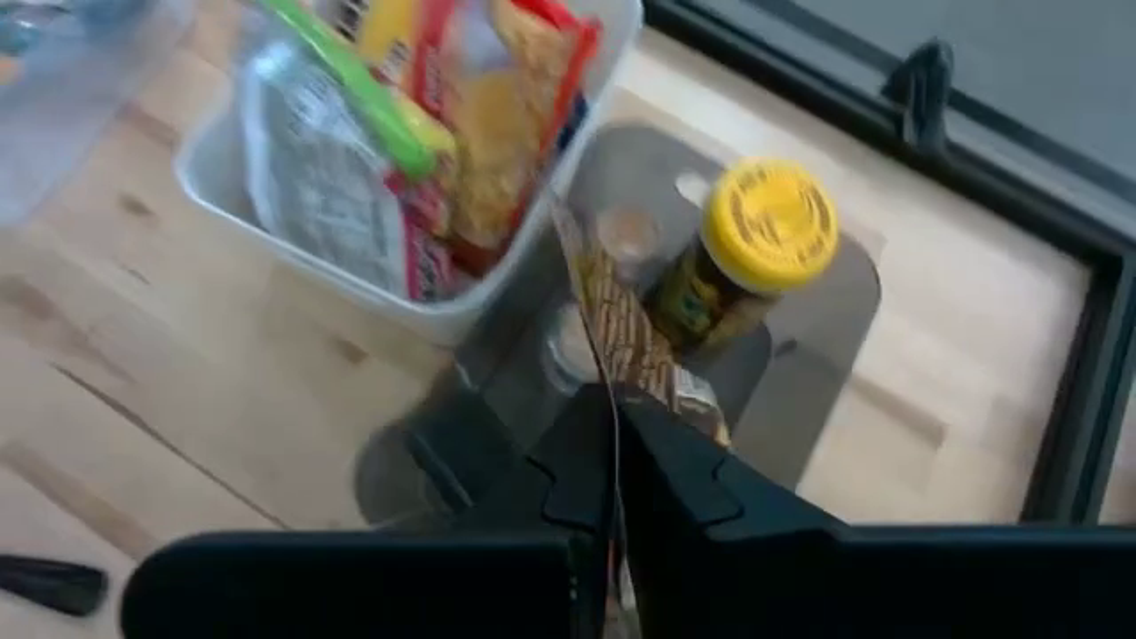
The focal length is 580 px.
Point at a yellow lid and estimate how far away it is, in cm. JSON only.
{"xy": [771, 233], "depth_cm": 20.0}
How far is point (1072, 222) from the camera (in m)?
0.340
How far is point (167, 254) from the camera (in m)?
0.302
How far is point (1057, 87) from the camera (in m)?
0.396
